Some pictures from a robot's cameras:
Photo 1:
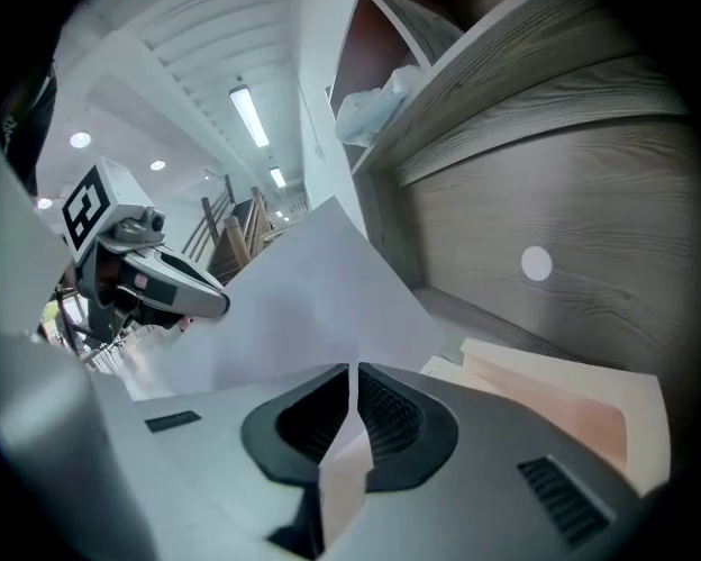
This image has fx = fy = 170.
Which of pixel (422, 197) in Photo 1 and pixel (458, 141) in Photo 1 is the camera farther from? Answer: pixel (422, 197) in Photo 1
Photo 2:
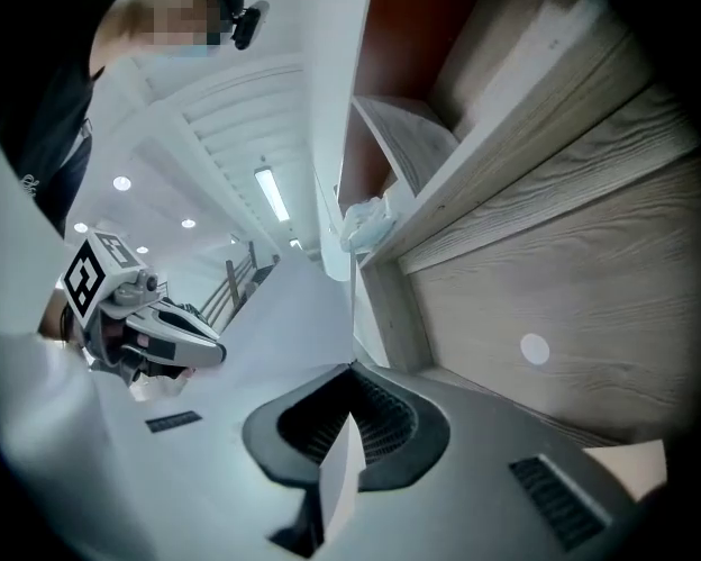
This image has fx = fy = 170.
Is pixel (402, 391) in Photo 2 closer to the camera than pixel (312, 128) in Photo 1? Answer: yes
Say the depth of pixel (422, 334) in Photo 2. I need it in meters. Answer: 0.445
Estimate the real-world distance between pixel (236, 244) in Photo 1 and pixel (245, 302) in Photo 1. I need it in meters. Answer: 2.400
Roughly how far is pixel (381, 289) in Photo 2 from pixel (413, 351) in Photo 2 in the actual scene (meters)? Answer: 0.198
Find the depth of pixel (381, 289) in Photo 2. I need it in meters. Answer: 0.456
